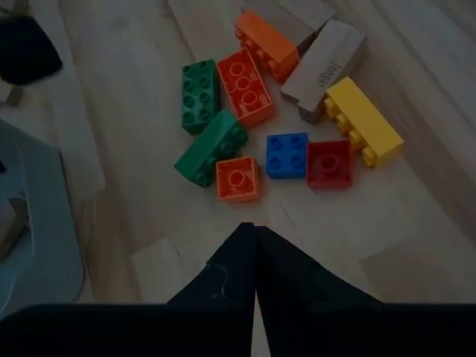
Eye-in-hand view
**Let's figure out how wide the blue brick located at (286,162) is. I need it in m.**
Approximately 0.030 metres.

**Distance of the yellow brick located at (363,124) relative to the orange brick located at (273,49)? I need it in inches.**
I get 3.9 inches.

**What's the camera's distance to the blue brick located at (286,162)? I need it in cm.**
About 25.1 centimetres.

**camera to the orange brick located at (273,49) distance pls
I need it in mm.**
The camera is 267 millimetres from the orange brick located at (273,49).

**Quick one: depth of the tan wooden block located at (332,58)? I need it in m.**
Somewhere near 0.256 metres.

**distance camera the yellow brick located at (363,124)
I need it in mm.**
The camera is 226 millimetres from the yellow brick located at (363,124).

